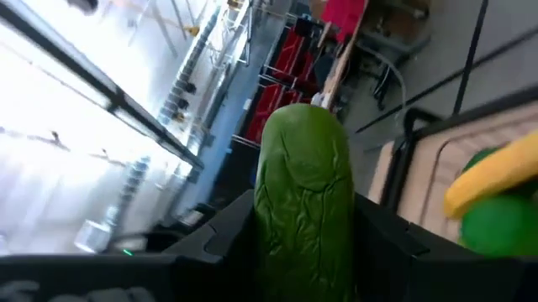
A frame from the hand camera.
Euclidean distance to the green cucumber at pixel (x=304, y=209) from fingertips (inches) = 1.1
